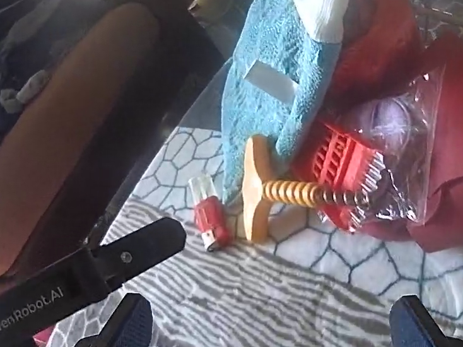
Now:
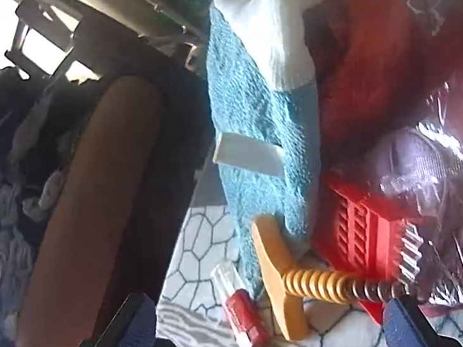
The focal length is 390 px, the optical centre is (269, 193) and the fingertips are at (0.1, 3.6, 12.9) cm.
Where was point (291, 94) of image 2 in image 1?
[324, 45]
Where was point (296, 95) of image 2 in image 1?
[327, 47]
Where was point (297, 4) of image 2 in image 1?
out of view
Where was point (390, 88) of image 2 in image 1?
[386, 68]
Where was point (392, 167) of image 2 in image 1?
[372, 119]
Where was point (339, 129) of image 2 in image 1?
[344, 83]
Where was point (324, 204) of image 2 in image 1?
[311, 136]
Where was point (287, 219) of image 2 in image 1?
[279, 141]
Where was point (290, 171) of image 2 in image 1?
[299, 101]
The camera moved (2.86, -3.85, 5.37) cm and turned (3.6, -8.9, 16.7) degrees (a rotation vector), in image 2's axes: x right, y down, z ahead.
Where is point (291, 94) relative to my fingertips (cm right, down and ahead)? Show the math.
In image 1: (324, 45)
Lens distortion: small
Without the rotation = (324, 45) rotated by (-3.6, 8.9, -16.7) degrees = (343, 51)
Parallax in x = 343 - 291 = 52 px
Pixels from centre = 343 - 269 = 74 px
Depth = (focal length · move right - pixels from centre · move ahead) / parallax = (390 · 2.86 - 74 · 5.37) / 52 = (1115.4 - 397.38) / 52 = 718.02 / 52 = 13.8 cm
Right of the camera = (x - centre x) · depth / focal length = (291 - 269) · 13.8 / 390 = 0.8 cm
Down from the camera = (y - centre y) · depth / focal length = (94 - 193) · 13.8 / 390 = -3.5 cm
From the fingertips = (right, down, depth) - fingertips = (0.8, -3.5, 13.8) - (0.1, 3.6, 12.9) = (0.7, -7.1, 0.9) cm
If I closed now, would that point be between the fingertips? no
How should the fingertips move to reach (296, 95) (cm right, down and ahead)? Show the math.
In image 1: (327, 47)
Lens distortion: small
Without the rotation = (327, 47) rotated by (-3.6, 8.9, -16.7) degrees = (346, 51)
Parallax in x = 346 - 296 = 50 px
Pixels from centre = 346 - 269 = 77 px
Depth = (focal length · move right - pixels from centre · move ahead) / parallax = (390 · 2.86 - 77 · 5.37) / 50 = (1115.4 - 413.49) / 50 = 701.91 / 50 = 14.0 cm
Right of the camera = (x - centre x) · depth / focal length = (296 - 269) · 14.0 / 390 = 1.0 cm
Down from the camera = (y - centre y) · depth / focal length = (95 - 193) · 14.0 / 390 = -3.5 cm
From the fingertips = (right, down, depth) - fingertips = (1.0, -3.5, 14.0) - (0.1, 3.6, 12.9) = (0.9, -7.1, 1.1) cm
If I closed now, would that point be between the fingertips? no
